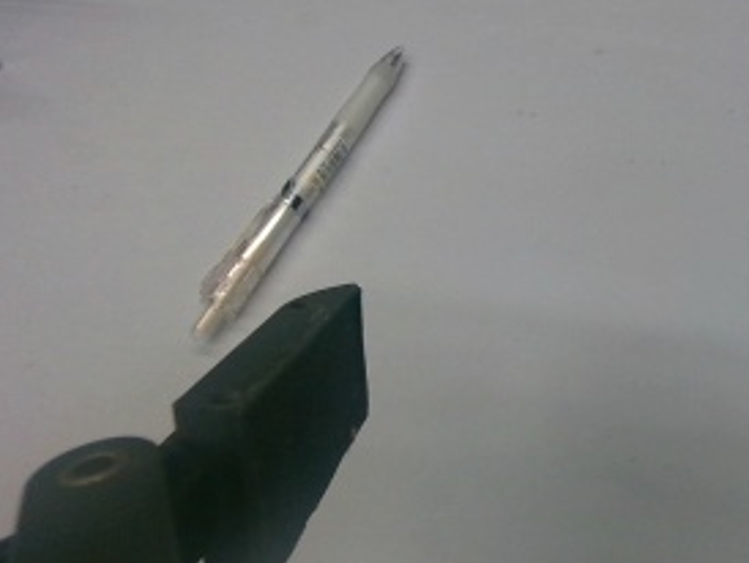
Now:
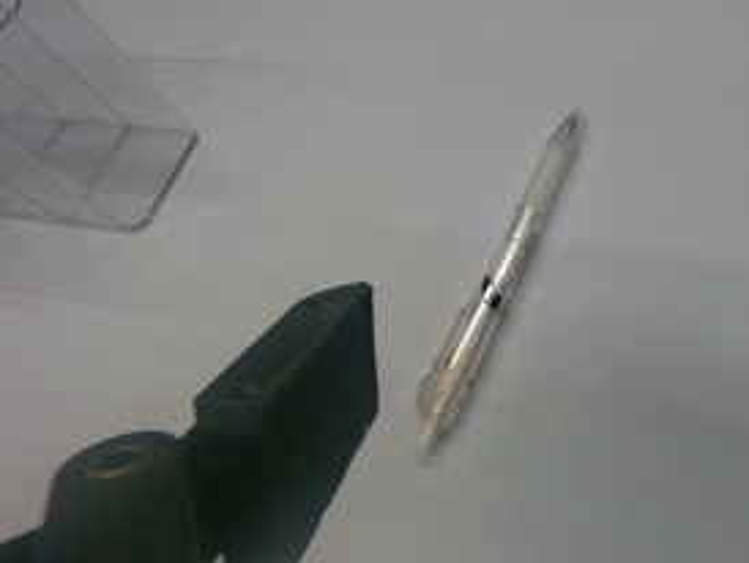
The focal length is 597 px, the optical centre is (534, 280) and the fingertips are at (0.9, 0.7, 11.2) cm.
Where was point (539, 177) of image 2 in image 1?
[355, 99]
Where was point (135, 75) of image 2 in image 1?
out of view
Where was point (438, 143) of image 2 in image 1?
[264, 74]
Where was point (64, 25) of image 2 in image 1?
out of view
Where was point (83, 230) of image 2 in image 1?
out of view
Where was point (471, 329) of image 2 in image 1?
[268, 227]
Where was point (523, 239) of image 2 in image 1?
[331, 149]
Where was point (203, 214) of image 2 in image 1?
[0, 132]
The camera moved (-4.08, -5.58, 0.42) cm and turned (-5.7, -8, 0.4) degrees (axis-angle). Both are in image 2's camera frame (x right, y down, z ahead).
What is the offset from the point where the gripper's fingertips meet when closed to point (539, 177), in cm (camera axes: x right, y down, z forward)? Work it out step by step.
Same point in image 1: (355, 99)
Lens distortion: small
Without the rotation = (355, 99) rotated by (5.7, 8, -0.4) degrees = (437, 40)
Disparity in y = 40 - 177 = -137 px
Pixels from centre = 40 - 280 = -240 px
Depth = (focal length * move down - pixels from centre * move ahead) / disparity = (597 * (-5.58) - (-240) * 0.42) / (-137) = (-3331.26 - (-100.8)) / (-137) = -3230.46 / (-137) = 23.6 cm
Right of the camera = (x - centre x) * depth / focal length = (539 - 534) * 23.6 / 597 = 0.2 cm
Down from the camera = (y - centre y) * depth / focal length = (177 - 280) * 23.6 / 597 = -4.1 cm
From the fingertips = (right, down, depth) - fingertips = (0.2, -4.1, 23.6) - (0.9, 0.7, 11.2) = (-0.7, -4.8, 12.4) cm
If I closed now, would that point be between the fingertips? no
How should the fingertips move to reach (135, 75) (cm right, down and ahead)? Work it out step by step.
Same point in image 1: out of view, so can't triangulate
Depth by eye ≈ 25.2 cm
Right of the camera ≈ -17.1 cm
Down from the camera ≈ -8.8 cm
From the fingertips = (right, down, depth) - fingertips = (-17.1, -8.8, 25.2) - (0.9, 0.7, 11.2) = (-18.0, -9.5, 14.0) cm
If I closed now, would that point be between the fingertips? no
